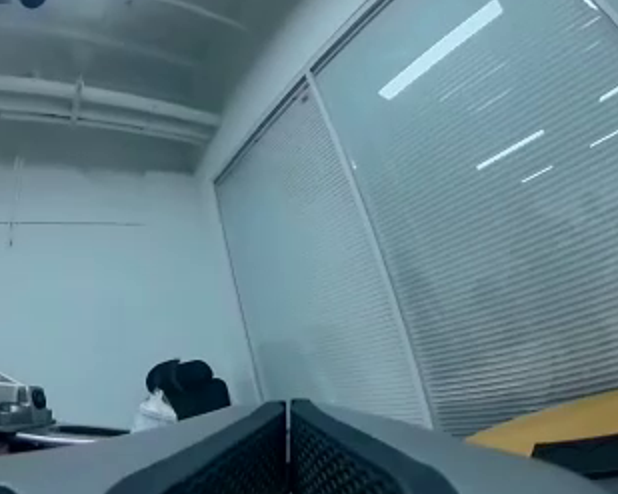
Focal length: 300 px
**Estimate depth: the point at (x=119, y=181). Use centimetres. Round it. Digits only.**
188

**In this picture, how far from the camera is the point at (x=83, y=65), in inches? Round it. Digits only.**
71

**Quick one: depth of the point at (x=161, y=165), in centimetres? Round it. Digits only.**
215

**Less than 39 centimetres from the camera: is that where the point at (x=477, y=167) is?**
No

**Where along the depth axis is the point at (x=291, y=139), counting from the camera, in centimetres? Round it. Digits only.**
154

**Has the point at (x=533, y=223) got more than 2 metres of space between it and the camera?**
No

